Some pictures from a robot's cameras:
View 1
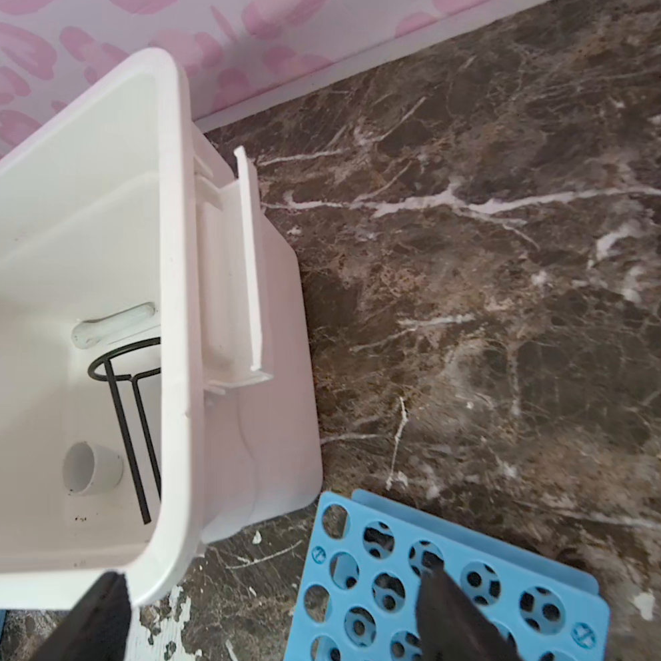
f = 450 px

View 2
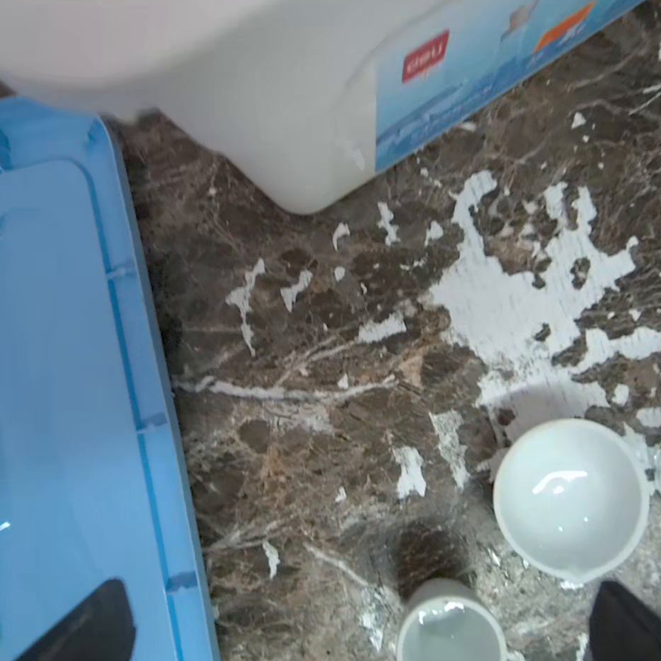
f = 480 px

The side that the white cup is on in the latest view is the right.
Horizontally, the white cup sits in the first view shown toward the left.
